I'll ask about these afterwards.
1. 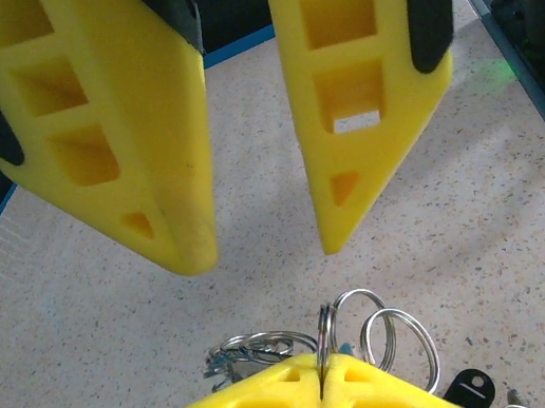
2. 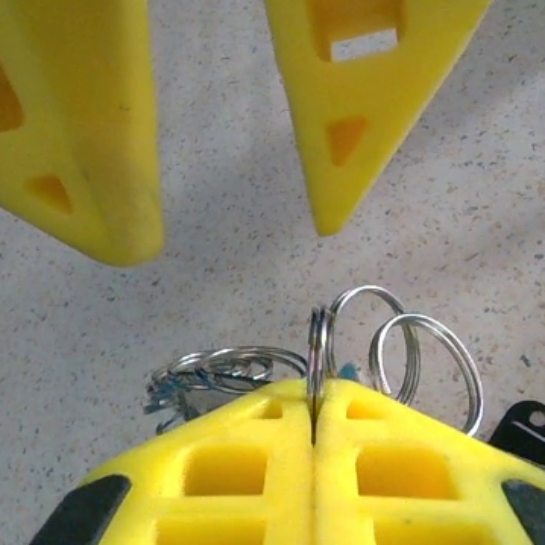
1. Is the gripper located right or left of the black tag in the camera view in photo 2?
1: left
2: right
1: left
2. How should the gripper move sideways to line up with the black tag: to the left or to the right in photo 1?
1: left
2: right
2: right
